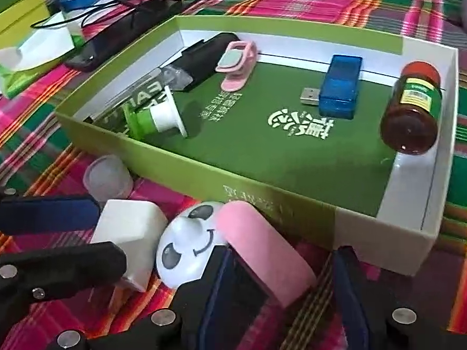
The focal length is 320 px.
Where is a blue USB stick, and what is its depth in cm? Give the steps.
Position in the image: (339, 87)
Endpoints: (321, 84), (358, 89)
Size in the image = √((358 - 321)² + (89 - 84)²) = 37 px
Actual size ≈ 2.3 cm
Distance = focal length × actual size / size in the image = 320 × 2.3 / 37 = 19.9 cm
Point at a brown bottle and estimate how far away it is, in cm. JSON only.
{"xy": [413, 109], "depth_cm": 14.8}
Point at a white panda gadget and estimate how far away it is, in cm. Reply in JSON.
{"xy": [190, 245], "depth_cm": 12.3}
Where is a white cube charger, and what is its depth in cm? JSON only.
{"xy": [130, 234], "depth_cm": 13.3}
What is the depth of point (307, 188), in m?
0.161
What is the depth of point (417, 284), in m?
0.123
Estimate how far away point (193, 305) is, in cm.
8.3
